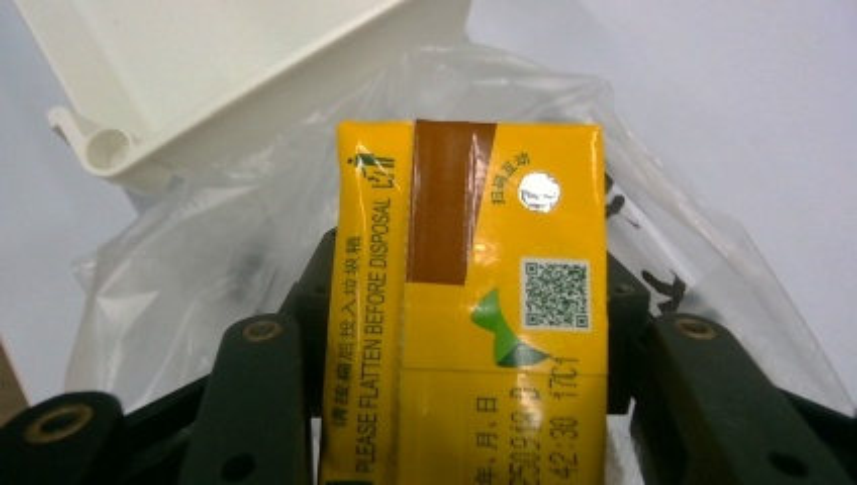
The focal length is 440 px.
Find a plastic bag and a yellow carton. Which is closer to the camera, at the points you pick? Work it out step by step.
Plastic bag: at (203, 263), depth ≈ 22.2 cm
Yellow carton: at (465, 401), depth ≈ 6.9 cm
Depths: 6.9 < 22.2
Closer: yellow carton
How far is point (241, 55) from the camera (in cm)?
25.0
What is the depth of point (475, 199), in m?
0.074
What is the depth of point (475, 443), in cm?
6.8
